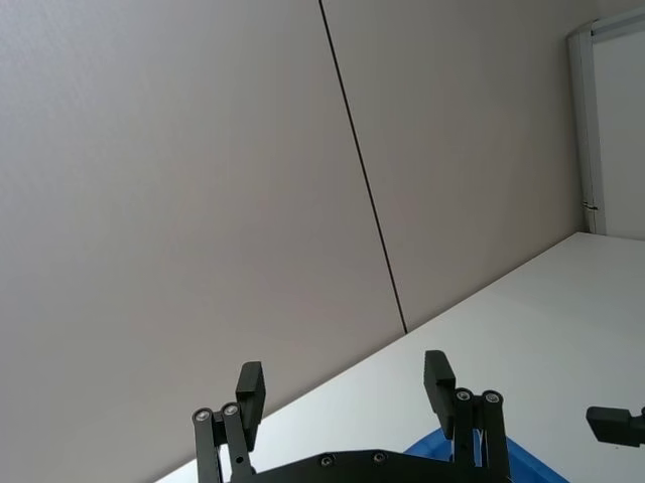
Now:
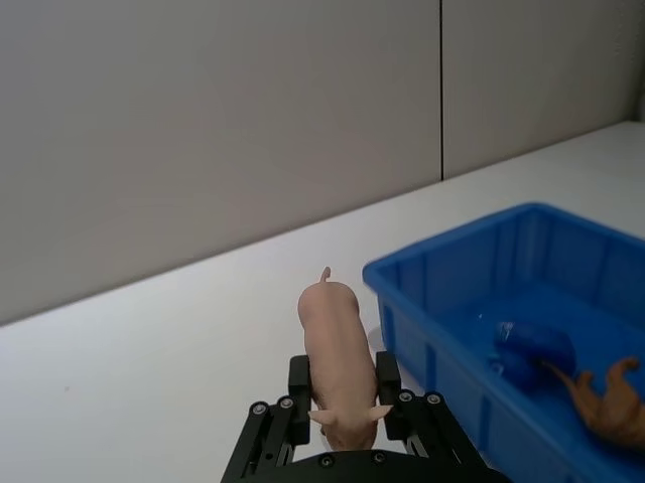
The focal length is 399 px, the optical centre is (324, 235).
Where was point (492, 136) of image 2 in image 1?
[447, 279]
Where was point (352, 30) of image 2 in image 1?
[288, 232]
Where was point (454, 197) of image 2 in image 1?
[415, 359]
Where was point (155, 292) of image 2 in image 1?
out of view
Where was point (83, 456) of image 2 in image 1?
out of view
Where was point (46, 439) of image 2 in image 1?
out of view
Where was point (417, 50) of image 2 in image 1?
[355, 230]
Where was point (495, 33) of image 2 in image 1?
[426, 196]
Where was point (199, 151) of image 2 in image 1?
[158, 371]
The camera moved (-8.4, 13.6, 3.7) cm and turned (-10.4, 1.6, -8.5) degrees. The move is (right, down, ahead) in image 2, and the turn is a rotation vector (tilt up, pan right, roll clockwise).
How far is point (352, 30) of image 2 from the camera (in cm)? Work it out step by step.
Match in image 1: (288, 232)
Lens distortion: small
Corrected for the turn = (288, 232) rotated by (10.4, -1.6, 8.5) degrees = (282, 153)
Shift in y = 153 - 30 = 123 px
Pixels from centre = 153 - 235 = -82 px
Depth = (focal length · move down - pixels from centre · move ahead) / shift = (399 · 13.6 - (-82) · 3.7) / 123 = (5426.4 - (-303.4)) / 123 = 5729.8 / 123 = 46.6 cm
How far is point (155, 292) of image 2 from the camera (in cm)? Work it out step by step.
Match in image 1: out of view, so can't triangulate
Depth ≈ 41.9 cm
